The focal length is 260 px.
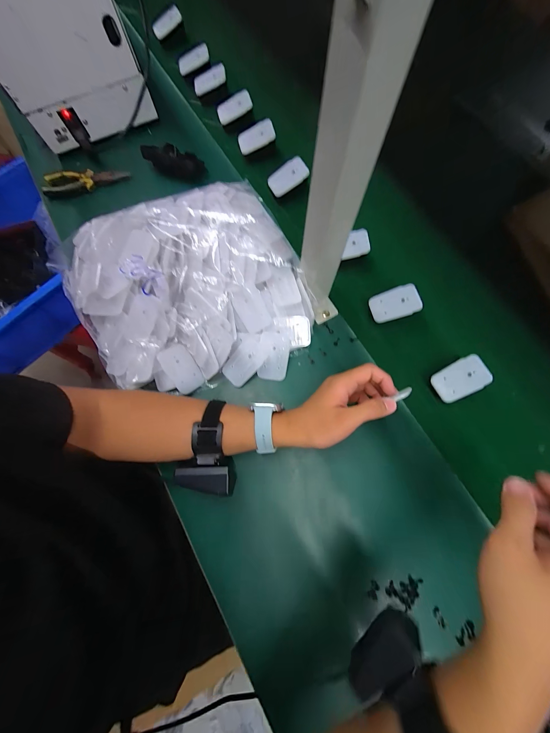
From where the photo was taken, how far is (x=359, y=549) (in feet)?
1.137

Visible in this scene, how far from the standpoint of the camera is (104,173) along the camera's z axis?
49.5 centimetres

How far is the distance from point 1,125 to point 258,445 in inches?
54.55

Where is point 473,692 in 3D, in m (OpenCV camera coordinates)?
(0.134, 0.220, 0.174)

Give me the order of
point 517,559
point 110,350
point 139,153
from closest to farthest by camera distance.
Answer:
point 517,559 < point 110,350 < point 139,153

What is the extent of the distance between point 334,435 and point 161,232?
34.3 cm

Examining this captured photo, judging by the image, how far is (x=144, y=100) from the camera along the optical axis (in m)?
0.501

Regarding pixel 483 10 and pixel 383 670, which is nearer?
pixel 383 670

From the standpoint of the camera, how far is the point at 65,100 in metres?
0.461

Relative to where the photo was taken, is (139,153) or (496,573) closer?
(496,573)

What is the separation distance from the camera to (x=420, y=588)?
0.315 metres

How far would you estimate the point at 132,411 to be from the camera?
306 mm

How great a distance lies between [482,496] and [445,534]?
7.1 centimetres

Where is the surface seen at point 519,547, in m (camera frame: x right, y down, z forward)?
(0.188, 0.140, 0.201)

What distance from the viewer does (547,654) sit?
0.169m

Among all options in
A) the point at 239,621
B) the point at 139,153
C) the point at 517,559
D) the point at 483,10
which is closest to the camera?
the point at 517,559

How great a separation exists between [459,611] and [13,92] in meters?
0.981

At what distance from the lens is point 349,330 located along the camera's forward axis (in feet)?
1.359

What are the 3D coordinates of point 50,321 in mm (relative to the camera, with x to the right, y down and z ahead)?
(-541, -107, 635)

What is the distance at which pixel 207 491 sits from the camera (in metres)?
0.305

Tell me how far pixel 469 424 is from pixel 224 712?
0.820 m

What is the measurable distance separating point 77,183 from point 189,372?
43.9 centimetres

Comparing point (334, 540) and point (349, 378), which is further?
point (334, 540)
